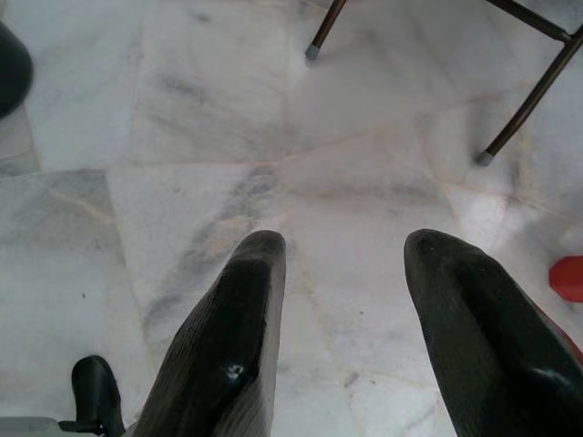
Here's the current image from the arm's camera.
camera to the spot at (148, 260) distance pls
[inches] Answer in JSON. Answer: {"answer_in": 27.6}
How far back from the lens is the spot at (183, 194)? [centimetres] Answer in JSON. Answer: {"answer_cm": 72.6}
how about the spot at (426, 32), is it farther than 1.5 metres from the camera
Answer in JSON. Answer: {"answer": false}
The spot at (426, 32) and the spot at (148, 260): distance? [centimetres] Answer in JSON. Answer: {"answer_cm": 79.7}
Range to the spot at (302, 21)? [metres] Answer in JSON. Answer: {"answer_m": 0.816}
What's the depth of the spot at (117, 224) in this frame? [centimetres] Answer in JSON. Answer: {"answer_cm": 71.2}
